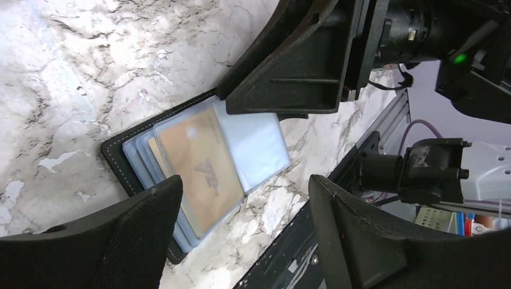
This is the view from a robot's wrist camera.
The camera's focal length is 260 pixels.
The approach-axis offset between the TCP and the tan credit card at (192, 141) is 5 centimeters.
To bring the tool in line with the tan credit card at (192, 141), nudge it left.
